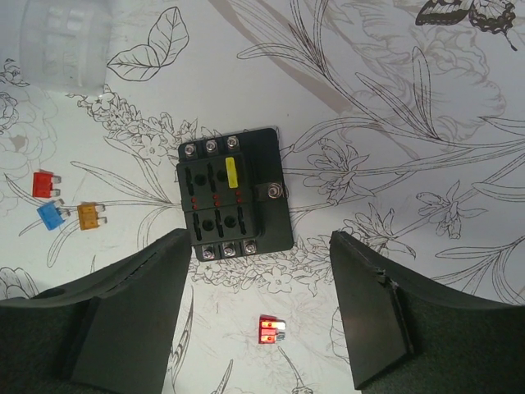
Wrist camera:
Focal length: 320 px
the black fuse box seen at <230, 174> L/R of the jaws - Left.
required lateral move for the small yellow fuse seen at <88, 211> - Left.
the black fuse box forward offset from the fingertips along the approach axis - 2.3 inches.
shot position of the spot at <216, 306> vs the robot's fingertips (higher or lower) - Lower.
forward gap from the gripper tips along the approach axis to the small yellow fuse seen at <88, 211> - 2.5 inches.
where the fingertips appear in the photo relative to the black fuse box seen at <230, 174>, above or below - Below.
